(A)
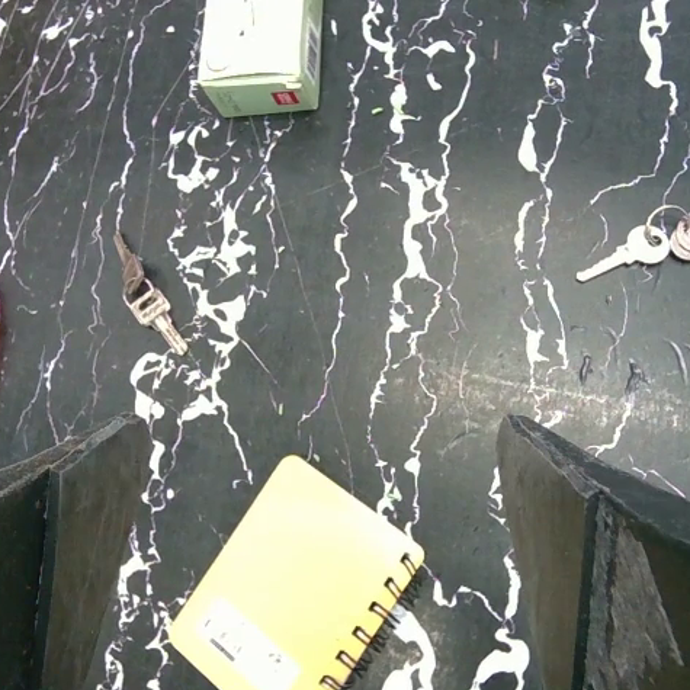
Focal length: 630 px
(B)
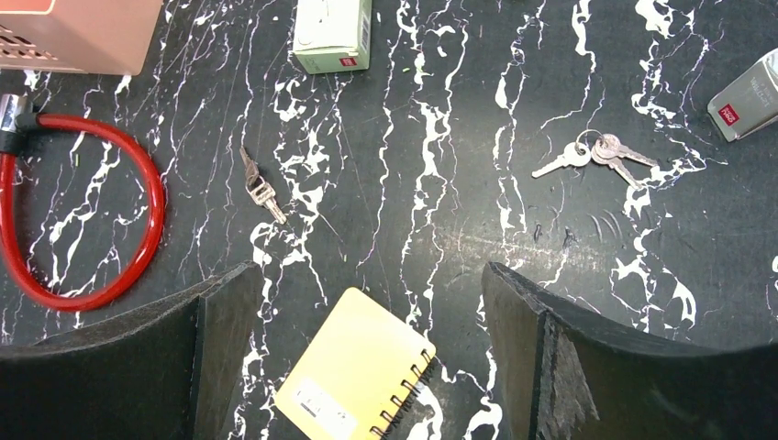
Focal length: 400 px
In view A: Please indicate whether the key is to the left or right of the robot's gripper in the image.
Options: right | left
left
